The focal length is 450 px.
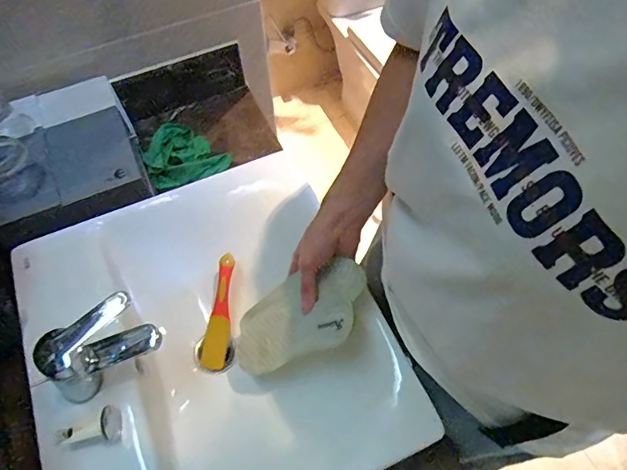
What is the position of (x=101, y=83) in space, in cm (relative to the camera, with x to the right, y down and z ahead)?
(-37.8, -27.0, 80.4)

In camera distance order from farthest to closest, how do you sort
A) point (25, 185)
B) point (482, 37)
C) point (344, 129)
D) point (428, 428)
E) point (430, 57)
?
point (344, 129)
point (25, 185)
point (428, 428)
point (430, 57)
point (482, 37)

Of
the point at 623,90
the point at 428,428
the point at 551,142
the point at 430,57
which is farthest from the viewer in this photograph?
the point at 428,428

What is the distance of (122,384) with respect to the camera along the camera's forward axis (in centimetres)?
55.0

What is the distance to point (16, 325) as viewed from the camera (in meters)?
0.56

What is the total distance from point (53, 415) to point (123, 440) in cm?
8.2

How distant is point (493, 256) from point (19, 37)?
2.407ft

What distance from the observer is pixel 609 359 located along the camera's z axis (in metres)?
0.21

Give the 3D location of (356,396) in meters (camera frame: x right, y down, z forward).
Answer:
(0.055, 0.209, 0.587)

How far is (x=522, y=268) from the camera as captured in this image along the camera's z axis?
0.22 metres

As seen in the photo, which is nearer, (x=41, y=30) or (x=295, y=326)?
(x=295, y=326)

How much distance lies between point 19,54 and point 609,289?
2.723 feet

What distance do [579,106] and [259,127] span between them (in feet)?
2.59

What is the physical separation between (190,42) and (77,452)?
0.70 meters

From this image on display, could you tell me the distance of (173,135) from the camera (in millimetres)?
835

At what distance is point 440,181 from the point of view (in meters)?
0.27

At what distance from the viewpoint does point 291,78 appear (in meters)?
1.63

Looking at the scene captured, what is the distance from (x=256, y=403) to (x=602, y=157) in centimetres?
52.0

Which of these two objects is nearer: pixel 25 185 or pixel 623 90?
pixel 623 90

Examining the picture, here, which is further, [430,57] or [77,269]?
[77,269]

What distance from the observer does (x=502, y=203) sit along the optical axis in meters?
0.22

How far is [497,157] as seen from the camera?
0.23 m

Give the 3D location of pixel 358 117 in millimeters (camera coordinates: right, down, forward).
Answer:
(177, -460, 1774)
